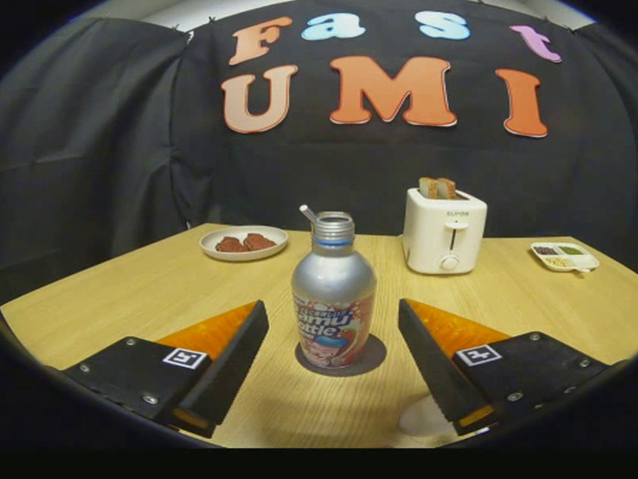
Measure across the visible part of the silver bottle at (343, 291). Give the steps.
Actual size ≈ 7.0 cm
Edge pixels: (291, 285), (374, 296)
Size in pixels = √((374 − 291)² + (296 − 285)²) = 84 px
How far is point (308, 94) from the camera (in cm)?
83.6
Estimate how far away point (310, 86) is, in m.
0.826
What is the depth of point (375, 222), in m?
0.883
